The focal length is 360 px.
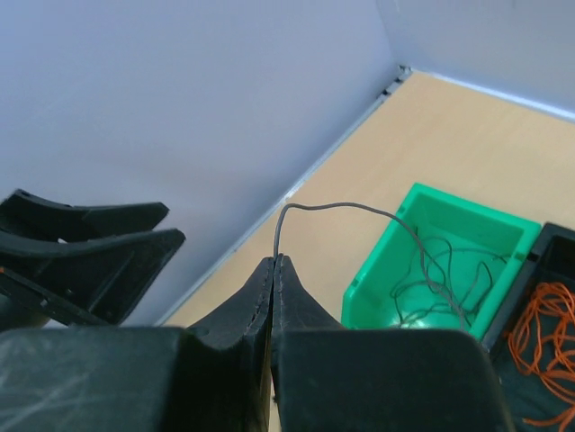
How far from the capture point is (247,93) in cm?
48.4

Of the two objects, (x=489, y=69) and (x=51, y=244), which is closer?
(x=51, y=244)

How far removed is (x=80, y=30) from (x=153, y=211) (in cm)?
20.7

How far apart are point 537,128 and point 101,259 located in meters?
0.481

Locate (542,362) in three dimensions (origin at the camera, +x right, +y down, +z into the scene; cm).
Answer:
(22.3, 12.8, 30.5)

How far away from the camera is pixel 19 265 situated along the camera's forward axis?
20.4cm

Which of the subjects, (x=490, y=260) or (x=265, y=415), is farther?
(x=490, y=260)

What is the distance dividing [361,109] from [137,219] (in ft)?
1.364

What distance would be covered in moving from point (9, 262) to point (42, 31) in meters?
0.268

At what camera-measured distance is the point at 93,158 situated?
1.434 feet

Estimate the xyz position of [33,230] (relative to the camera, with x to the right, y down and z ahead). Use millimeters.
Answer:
(-197, 12, 274)

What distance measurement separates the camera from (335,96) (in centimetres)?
55.5

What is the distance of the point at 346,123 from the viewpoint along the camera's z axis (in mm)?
595

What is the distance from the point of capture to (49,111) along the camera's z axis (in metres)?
0.388

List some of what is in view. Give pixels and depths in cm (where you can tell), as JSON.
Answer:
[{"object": "green bin", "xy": [432, 261], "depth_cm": 39.8}, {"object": "thin grey cable", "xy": [339, 204]}]

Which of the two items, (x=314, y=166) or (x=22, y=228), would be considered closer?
(x=22, y=228)

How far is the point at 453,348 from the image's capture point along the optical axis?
0.032 meters

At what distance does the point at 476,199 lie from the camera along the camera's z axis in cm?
41.7
